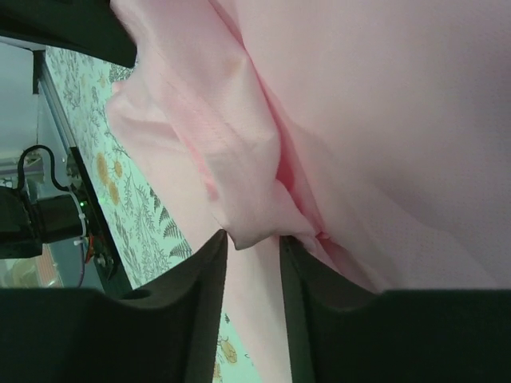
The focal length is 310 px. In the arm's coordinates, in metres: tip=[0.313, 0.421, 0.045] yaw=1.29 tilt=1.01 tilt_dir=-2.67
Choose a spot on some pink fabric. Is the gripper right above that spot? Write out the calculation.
Pink fabric: at (334, 124)
Where the gripper would land: (252, 235)
Gap right in the picture ≈ 0.027 m
Gap up in the picture ≈ 0.051 m
Picture right, in the arm's axes = (cos(yaw), sin(yaw)) = (cos(1.29), sin(1.29)) = (0.277, 0.961)
Picture up, in the arm's axes = (-sin(yaw), cos(yaw)) = (-0.961, 0.277)
Move = gap right × picture right + gap up × picture up = 0.027 × (0.277, 0.961) + 0.051 × (-0.961, 0.277) = (-0.042, 0.040) m
Goal = tip + move = (0.313, 0.421) + (-0.042, 0.040) = (0.271, 0.461) m
Distance to move = √((-0.042)² + 0.040²) = 0.058 m
Lined up (within 0.02 m)? 0.058 ≥ 0.02, so no
